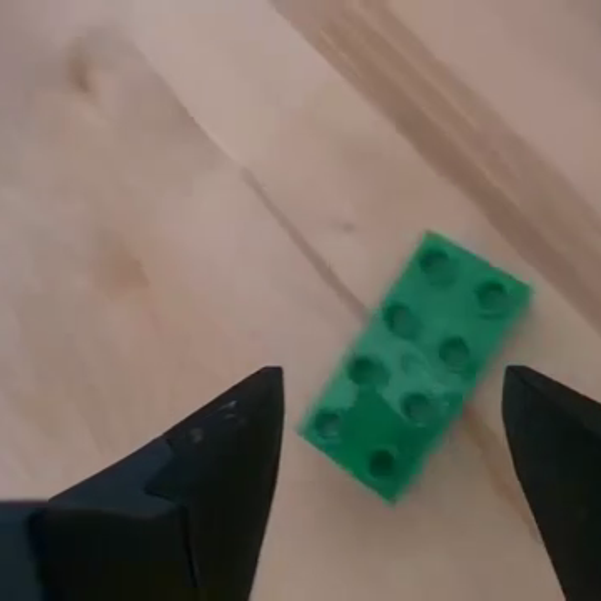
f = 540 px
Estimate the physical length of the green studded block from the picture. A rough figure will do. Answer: 0.06 m
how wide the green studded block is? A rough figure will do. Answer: 0.03 m
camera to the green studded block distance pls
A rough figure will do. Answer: 0.13 m
